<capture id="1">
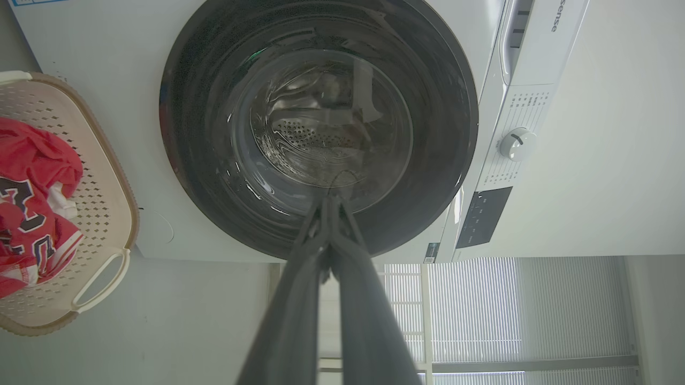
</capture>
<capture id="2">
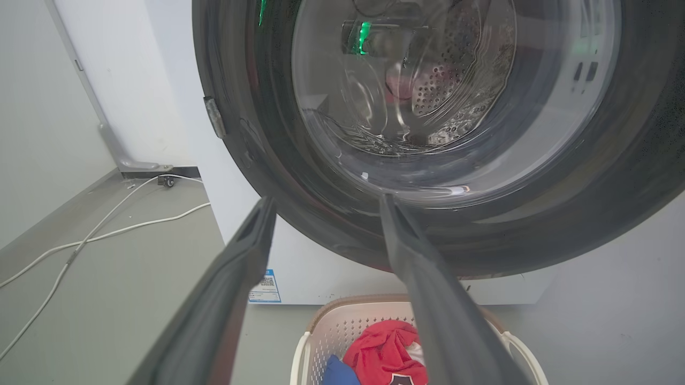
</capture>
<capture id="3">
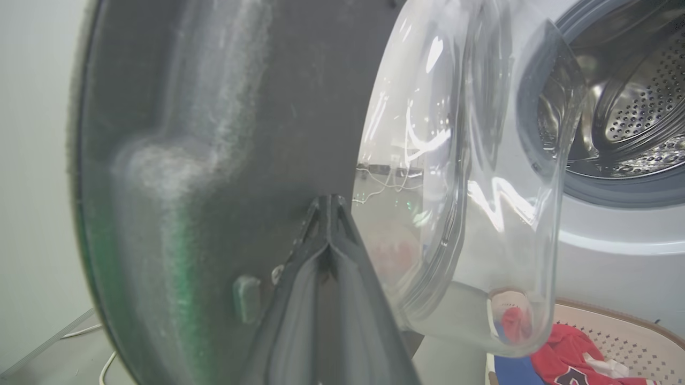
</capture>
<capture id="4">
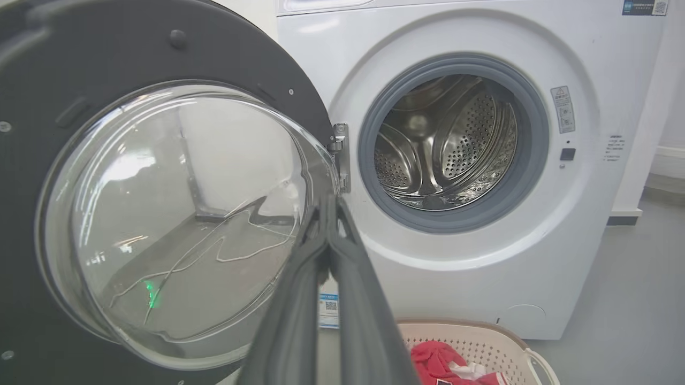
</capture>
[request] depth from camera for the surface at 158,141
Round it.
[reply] 9 inches
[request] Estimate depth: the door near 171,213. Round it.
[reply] 10 inches
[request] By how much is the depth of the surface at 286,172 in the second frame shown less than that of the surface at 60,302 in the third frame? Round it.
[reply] 12 inches
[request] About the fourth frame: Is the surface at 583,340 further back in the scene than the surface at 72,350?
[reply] Yes
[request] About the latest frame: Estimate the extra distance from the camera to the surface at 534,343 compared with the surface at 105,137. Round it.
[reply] 16 inches
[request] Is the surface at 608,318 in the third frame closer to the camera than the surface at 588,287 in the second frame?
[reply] Yes
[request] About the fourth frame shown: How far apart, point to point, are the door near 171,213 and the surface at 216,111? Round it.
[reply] 4 inches
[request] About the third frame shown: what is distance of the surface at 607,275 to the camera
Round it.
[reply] 18 inches
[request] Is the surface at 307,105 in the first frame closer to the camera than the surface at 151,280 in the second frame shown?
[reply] Yes
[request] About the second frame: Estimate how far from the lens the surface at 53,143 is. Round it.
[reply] 31 inches
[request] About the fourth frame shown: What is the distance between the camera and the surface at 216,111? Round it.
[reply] 10 inches
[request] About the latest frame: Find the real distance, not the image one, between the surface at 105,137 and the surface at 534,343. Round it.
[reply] 35 inches
